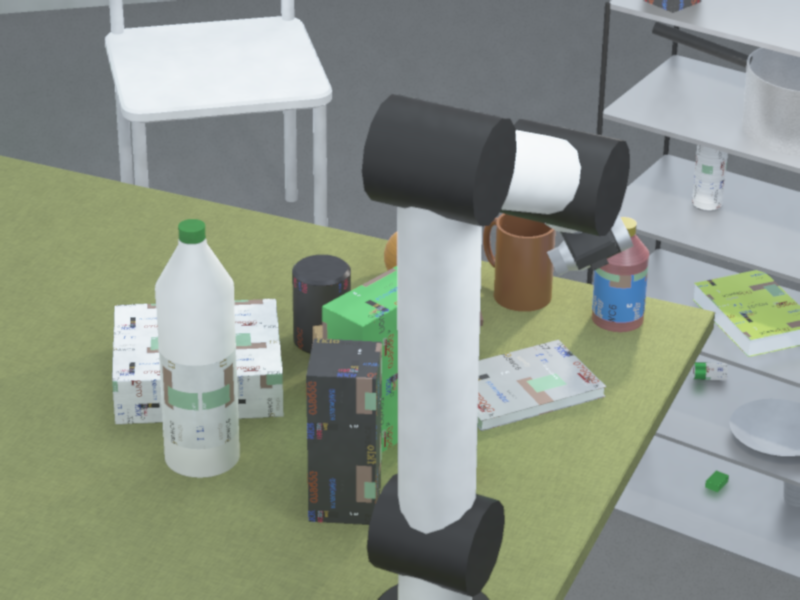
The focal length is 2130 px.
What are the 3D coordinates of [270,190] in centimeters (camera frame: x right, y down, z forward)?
(-30.6, -25.9, 502.2)

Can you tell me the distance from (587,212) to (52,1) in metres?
4.018

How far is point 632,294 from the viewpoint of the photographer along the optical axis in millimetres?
2720

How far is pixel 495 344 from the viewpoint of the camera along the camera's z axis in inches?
107.07

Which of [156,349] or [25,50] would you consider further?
[25,50]

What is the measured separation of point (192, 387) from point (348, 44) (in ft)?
11.218

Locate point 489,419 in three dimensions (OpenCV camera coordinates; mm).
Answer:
(108, 144, 2553)

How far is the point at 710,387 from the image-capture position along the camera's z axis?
3.952 metres

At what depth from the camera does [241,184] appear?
5046mm

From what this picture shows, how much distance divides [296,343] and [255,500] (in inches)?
12.69

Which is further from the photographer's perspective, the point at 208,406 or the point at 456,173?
the point at 208,406

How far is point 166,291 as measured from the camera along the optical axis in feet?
7.733

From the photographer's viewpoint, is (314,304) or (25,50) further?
(25,50)

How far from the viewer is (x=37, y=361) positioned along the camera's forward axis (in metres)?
2.674

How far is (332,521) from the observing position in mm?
2395

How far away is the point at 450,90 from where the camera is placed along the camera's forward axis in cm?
549.4

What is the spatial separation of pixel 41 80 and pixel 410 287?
3.722 meters

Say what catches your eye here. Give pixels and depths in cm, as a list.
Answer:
- can (315, 292): 264.0 cm
- bottle (622, 287): 271.2 cm
